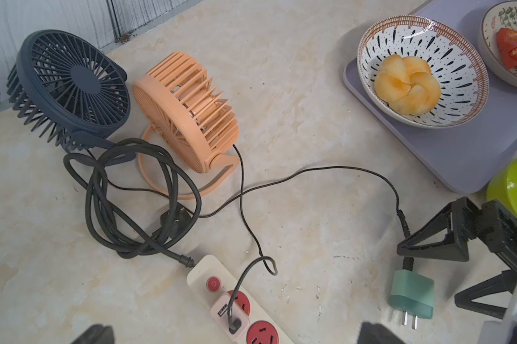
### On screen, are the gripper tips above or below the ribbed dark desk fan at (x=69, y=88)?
below

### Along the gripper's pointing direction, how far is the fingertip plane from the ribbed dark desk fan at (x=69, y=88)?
25.4 centimetres

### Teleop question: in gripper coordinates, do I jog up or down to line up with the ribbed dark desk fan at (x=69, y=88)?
up

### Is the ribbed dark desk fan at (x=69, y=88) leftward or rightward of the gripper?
left

